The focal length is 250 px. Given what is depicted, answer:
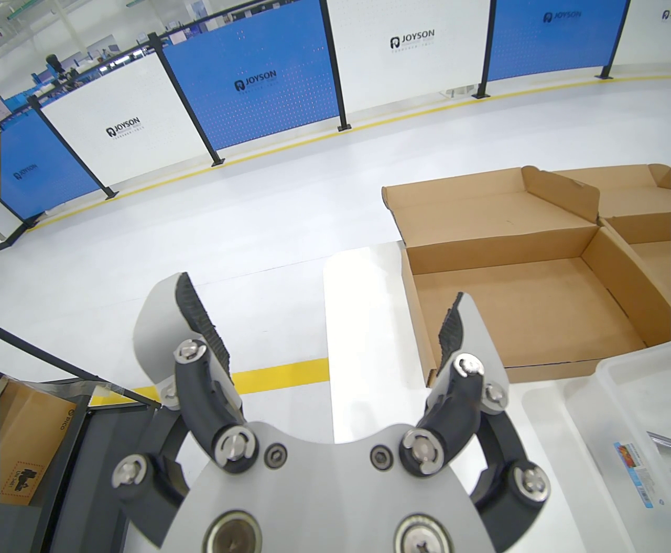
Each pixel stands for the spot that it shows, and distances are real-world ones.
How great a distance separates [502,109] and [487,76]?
433mm

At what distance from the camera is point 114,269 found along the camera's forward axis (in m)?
1.859

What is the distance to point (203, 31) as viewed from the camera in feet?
6.880

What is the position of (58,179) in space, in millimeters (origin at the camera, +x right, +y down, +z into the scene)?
(-3016, -1165, 2593)

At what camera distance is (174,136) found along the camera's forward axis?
2.651 meters

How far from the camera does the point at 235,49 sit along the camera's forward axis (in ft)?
7.148

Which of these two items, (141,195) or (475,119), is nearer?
(475,119)

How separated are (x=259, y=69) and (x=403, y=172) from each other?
1763 millimetres

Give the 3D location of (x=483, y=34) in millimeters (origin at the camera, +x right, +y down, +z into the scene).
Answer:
(1421, -2258, 2065)

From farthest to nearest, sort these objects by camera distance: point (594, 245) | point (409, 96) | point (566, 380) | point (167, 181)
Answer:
1. point (167, 181)
2. point (409, 96)
3. point (594, 245)
4. point (566, 380)

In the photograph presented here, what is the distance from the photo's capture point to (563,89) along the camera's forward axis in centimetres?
225.5

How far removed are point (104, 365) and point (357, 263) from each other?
154.2 cm

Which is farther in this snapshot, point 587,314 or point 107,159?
point 107,159

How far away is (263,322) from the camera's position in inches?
50.87

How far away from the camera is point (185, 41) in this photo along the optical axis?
2.096 m

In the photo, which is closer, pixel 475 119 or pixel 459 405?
pixel 459 405

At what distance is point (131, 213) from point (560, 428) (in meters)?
3.257

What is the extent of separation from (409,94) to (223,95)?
6.181 ft

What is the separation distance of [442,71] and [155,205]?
3.122m

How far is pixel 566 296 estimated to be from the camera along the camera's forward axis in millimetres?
377

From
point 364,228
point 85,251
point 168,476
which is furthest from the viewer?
point 85,251

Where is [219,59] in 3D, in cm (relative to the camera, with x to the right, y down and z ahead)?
(-100.5, -209.9, 222.4)

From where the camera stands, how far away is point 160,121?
8.240 ft
